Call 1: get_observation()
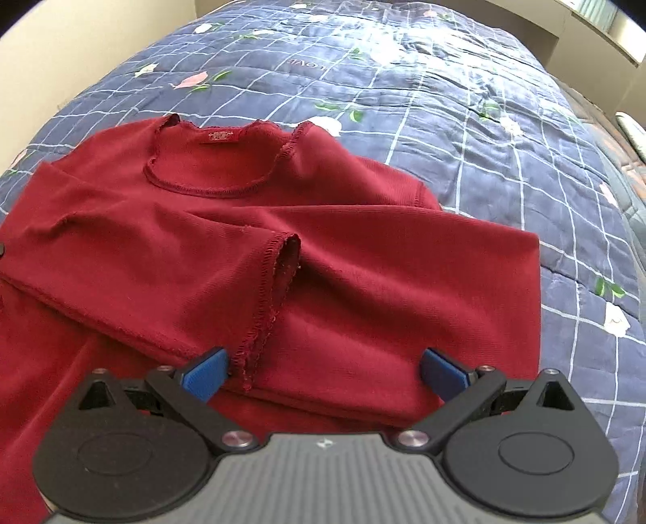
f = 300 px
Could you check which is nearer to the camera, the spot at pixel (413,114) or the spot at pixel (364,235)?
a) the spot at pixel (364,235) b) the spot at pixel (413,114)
a)
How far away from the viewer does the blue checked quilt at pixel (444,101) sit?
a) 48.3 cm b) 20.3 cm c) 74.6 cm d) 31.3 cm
d)
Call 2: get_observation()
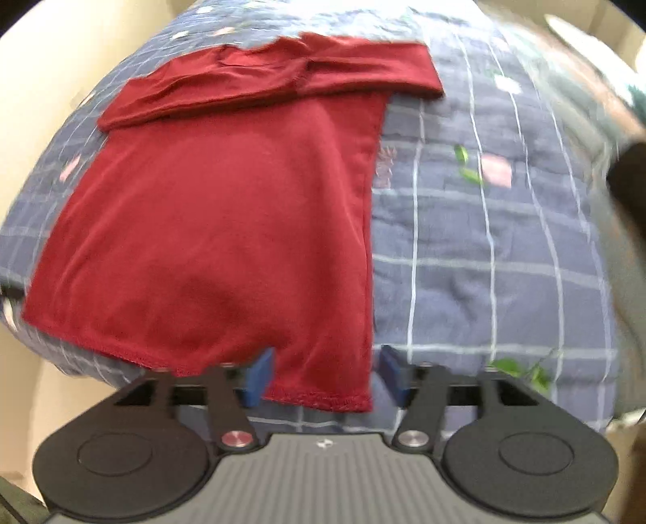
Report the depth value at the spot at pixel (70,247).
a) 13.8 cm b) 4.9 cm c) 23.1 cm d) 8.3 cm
c)
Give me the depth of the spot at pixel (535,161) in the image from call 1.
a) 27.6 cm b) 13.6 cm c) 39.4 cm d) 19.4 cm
a)
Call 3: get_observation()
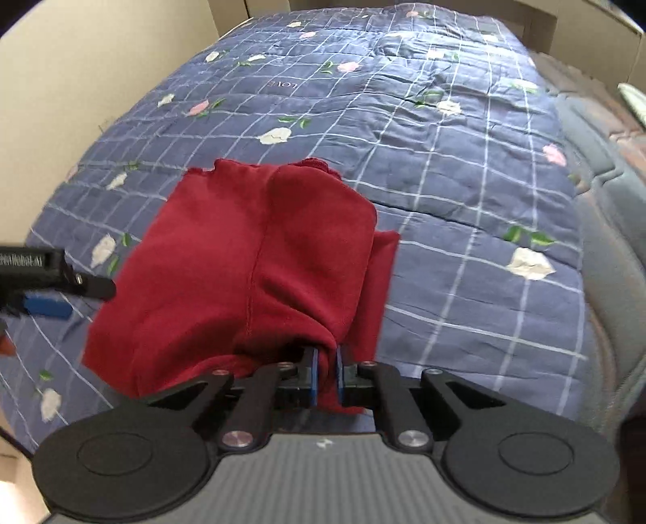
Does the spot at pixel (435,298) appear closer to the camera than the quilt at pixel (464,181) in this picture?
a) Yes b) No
a)
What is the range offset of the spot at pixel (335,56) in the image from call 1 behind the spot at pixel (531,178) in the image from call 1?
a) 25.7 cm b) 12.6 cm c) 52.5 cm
b)
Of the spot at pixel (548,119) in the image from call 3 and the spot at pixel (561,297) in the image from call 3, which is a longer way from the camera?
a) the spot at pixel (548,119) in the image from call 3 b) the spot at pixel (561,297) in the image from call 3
a)
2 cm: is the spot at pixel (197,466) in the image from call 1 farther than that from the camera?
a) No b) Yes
b)
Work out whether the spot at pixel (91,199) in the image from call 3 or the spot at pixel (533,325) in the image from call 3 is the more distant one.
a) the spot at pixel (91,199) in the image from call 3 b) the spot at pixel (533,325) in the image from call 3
a)
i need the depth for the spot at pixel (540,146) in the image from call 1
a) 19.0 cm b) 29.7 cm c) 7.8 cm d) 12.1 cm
b)
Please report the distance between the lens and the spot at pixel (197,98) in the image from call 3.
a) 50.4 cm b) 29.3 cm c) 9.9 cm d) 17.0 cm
a)
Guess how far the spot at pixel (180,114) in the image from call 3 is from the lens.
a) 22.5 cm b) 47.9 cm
b)
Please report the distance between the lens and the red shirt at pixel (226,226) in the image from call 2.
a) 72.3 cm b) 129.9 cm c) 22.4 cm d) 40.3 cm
c)
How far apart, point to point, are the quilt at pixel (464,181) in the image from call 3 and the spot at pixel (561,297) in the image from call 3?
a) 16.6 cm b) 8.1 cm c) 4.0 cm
a)
